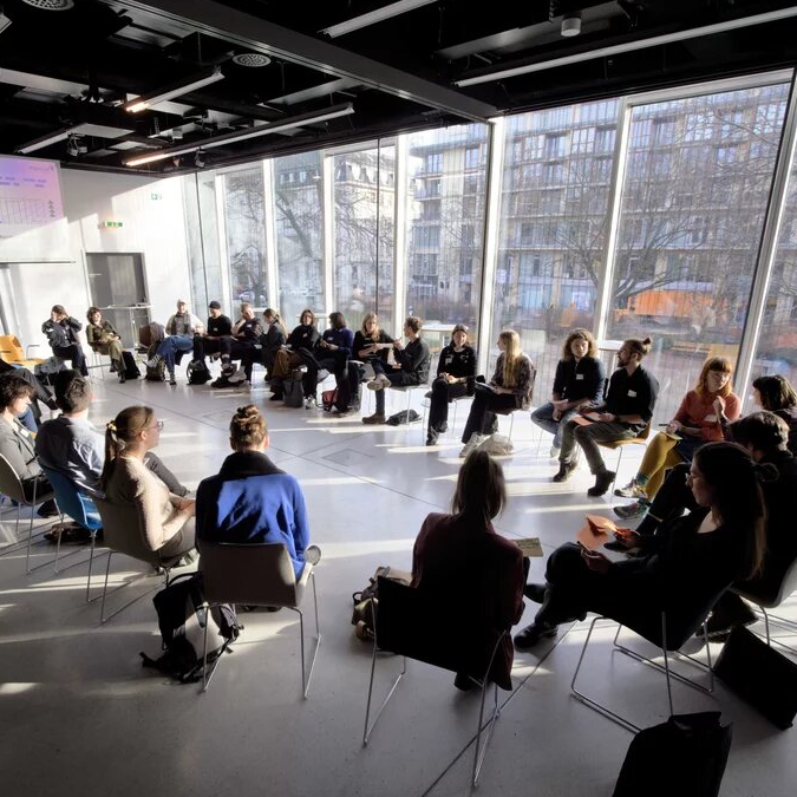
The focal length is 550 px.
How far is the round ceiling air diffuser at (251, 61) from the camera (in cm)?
453.1
